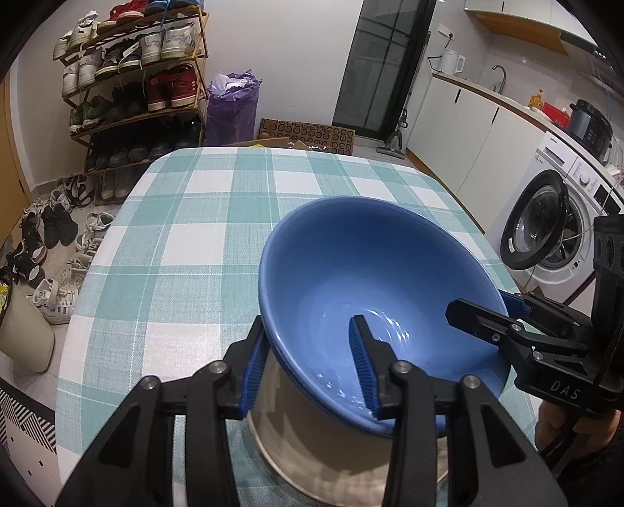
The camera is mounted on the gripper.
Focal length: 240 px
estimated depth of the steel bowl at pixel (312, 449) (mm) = 133
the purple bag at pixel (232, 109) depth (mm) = 690
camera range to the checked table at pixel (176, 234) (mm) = 272
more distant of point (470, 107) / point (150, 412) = point (470, 107)
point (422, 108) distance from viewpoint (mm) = 1594
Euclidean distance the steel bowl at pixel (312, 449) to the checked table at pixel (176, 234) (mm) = 279
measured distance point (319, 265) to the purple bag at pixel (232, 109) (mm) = 786
